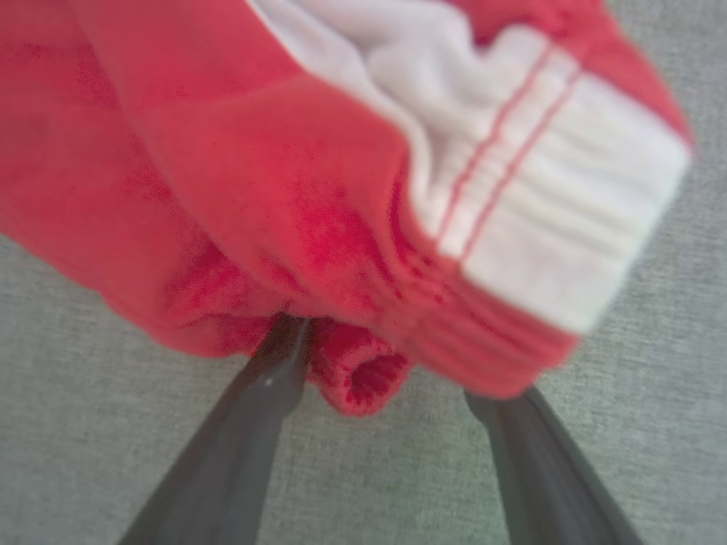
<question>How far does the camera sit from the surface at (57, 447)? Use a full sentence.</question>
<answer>Measured from the camera, the surface at (57, 447) is 0.104 metres away.</answer>
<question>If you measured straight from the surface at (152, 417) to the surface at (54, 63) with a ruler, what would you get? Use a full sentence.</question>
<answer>Going straight from the surface at (152, 417) to the surface at (54, 63) covers 0.097 metres.</answer>
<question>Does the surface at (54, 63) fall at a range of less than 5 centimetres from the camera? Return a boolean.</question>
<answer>false</answer>
